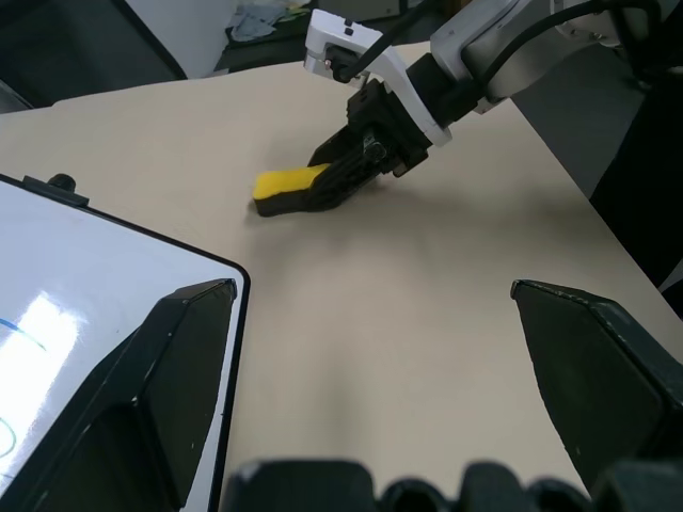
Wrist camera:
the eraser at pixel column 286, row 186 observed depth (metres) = 0.331
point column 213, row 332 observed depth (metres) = 0.087
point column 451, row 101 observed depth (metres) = 0.275
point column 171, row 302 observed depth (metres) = 0.075
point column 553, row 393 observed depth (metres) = 0.086
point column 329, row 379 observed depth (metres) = 0.246
